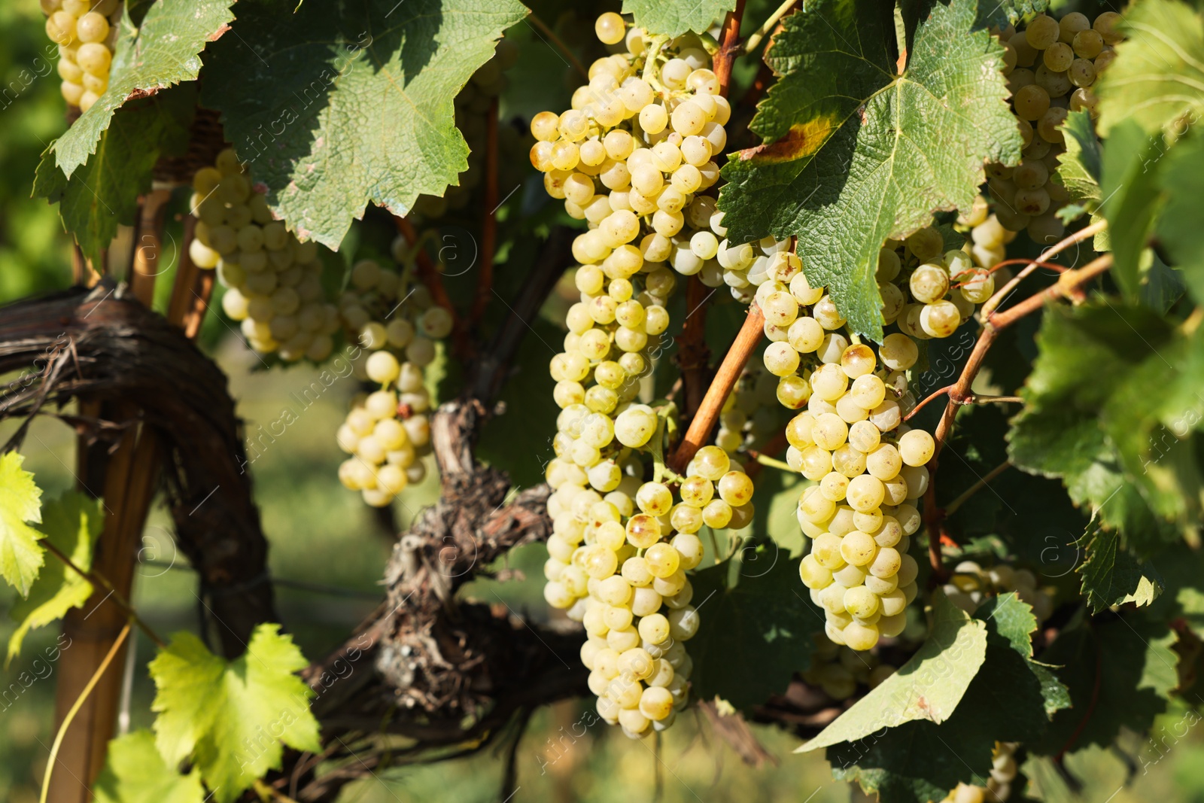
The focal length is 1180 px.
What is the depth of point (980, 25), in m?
0.435
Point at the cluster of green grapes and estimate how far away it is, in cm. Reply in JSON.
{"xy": [609, 363], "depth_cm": 48.9}
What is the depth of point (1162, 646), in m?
0.565
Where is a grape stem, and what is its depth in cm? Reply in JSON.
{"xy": [977, 363], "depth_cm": 42.3}
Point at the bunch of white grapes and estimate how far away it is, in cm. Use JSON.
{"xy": [846, 457], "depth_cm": 43.7}
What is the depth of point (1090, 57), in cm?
46.1
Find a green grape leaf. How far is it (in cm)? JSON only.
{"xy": [916, 680], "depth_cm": 48.0}
